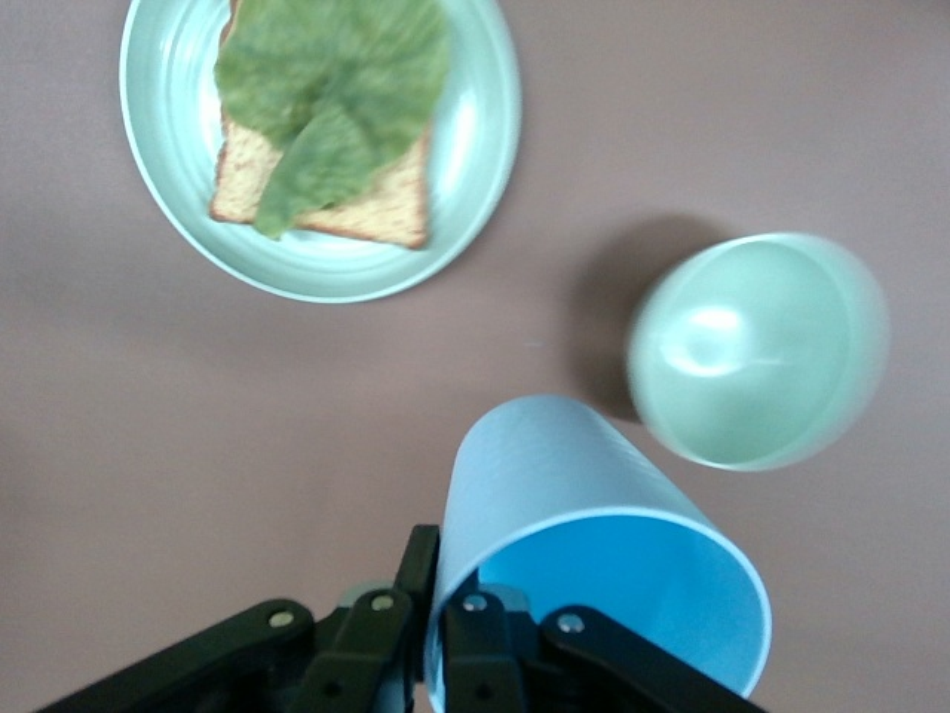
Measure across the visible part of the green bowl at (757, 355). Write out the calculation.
Real size ≈ 13.4 cm
Edge pixels: (757, 235), (757, 470)
Size in the image = 470 - 235 = 235 px
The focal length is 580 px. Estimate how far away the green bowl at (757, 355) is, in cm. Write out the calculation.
Depth = focal length × real size / size in the image = 580 × 13.4 / 235 = 33.1 cm
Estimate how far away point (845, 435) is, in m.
0.399
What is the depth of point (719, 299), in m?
0.342
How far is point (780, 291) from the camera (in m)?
0.337
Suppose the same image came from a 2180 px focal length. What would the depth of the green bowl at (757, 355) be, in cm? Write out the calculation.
Depth = focal length × real size / size in the image = 2180 × 13.4 / 235 = 124.3 cm
